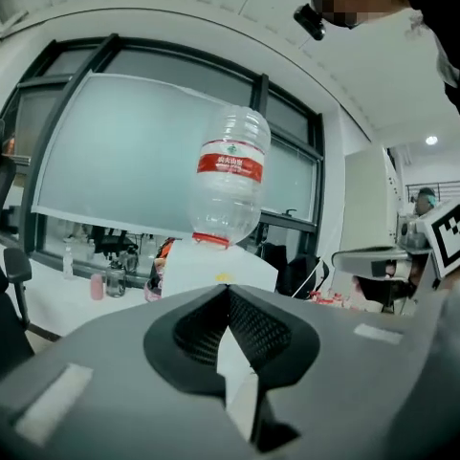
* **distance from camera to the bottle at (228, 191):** 37.9 cm
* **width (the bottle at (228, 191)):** 18.7 cm
